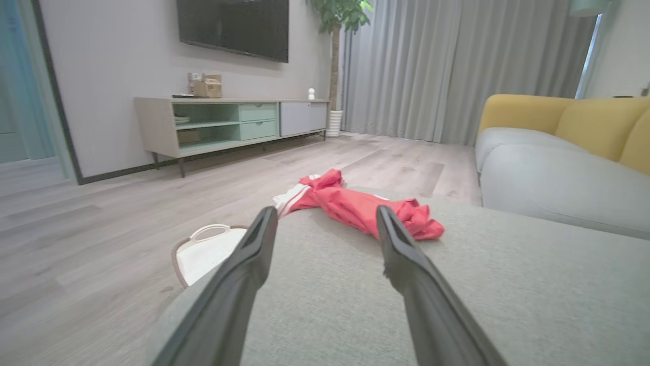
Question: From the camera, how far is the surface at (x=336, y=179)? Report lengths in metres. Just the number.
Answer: 0.47

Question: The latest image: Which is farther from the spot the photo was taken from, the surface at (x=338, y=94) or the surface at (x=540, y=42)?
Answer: surface at (x=338, y=94)

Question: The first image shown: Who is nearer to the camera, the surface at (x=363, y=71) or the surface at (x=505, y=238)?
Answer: surface at (x=505, y=238)

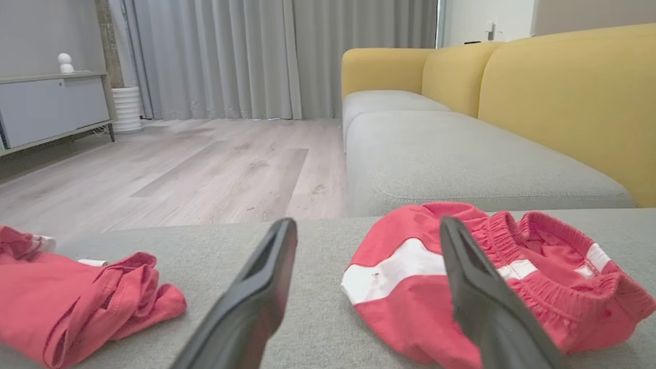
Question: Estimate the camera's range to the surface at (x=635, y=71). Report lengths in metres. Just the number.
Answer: 0.72

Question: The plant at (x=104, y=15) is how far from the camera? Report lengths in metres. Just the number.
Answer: 2.92

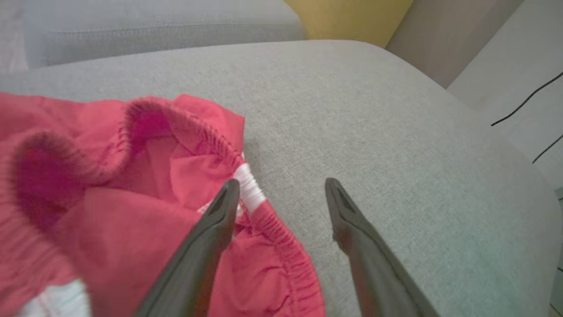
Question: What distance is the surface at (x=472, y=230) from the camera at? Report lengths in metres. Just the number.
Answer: 0.20

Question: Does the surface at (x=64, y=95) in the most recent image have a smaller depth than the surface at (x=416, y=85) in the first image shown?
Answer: yes

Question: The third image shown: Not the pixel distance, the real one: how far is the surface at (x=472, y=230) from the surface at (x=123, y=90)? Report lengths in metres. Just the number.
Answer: 0.34

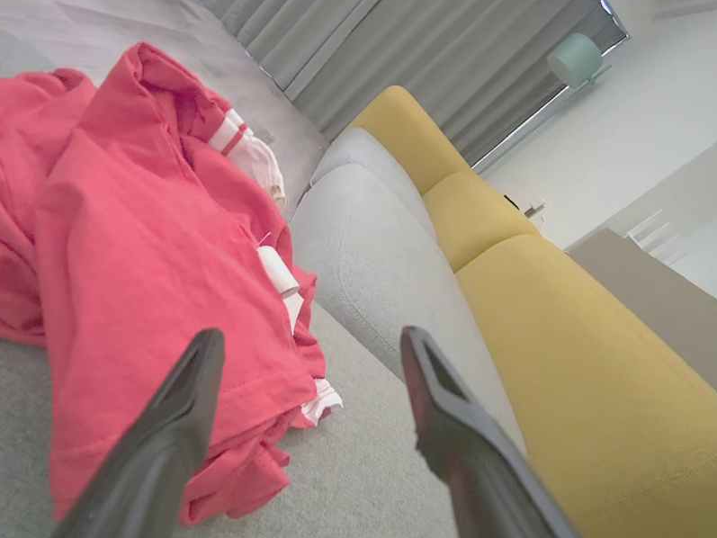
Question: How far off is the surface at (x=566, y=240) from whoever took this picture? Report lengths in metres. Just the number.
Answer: 2.00

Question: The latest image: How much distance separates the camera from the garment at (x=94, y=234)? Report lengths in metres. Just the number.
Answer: 0.15

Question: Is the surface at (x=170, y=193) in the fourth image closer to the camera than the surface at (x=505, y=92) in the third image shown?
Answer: yes

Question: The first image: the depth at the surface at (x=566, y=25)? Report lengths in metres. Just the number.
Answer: 2.54

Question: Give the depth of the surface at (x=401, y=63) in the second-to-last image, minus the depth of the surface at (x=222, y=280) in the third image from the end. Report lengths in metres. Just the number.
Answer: 0.06

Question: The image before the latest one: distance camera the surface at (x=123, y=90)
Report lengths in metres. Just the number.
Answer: 0.18

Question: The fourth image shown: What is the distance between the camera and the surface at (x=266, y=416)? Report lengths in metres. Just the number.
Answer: 0.17

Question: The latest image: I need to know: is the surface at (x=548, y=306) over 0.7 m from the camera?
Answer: yes

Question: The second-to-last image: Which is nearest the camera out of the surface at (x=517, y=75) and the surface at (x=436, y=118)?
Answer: surface at (x=436, y=118)

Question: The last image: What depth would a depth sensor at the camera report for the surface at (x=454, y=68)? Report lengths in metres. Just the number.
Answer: 3.45

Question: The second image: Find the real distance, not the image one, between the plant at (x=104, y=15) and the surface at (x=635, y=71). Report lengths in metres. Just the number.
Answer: 3.40

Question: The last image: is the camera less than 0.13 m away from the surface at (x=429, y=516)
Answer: no

